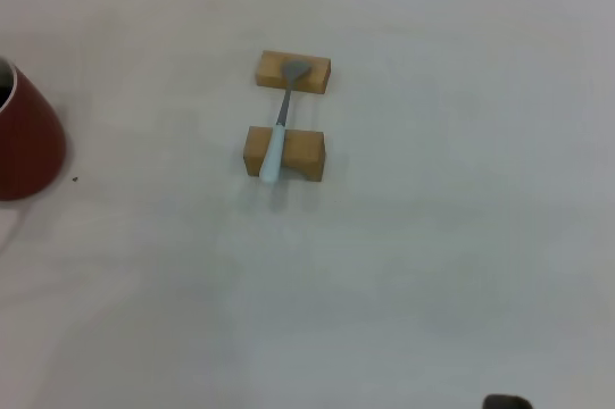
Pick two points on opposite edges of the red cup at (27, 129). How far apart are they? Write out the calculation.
Physical size ~ 9.1 cm
Edge pixels: (27, 80), (27, 197)
Apparent size = 197 - 80 = 117 px
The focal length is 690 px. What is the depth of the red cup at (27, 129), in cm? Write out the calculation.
Depth = focal length * physical size / apparent size = 690 * 9.1 / 117 = 53.7 cm
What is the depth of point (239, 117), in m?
0.592
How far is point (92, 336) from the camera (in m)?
0.499
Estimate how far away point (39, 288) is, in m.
0.518
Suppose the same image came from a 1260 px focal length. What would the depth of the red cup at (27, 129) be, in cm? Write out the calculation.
Depth = focal length * physical size / apparent size = 1260 * 9.1 / 117 = 98.0 cm
